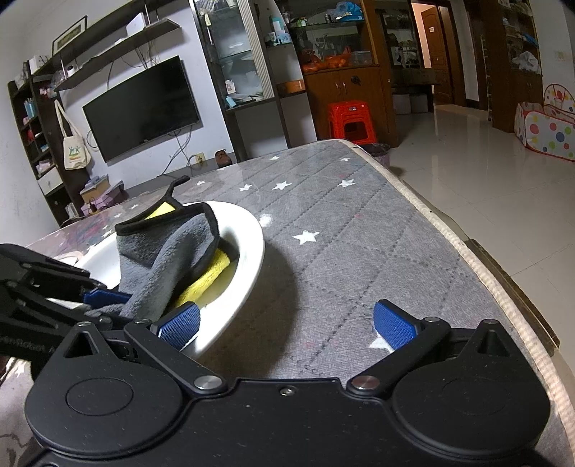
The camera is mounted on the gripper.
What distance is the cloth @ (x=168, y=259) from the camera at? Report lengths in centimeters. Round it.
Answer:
Around 17 centimeters.
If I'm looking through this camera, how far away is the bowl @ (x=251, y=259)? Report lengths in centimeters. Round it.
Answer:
It's roughly 17 centimeters from the lens.
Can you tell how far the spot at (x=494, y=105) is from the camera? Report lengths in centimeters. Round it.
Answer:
Around 226 centimeters.
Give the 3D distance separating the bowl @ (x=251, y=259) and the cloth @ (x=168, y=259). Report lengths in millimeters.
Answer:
About 59 millimeters, straight-line.
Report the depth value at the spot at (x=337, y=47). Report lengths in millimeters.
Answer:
Around 1958 millimeters.
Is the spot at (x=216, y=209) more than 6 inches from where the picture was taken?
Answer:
yes
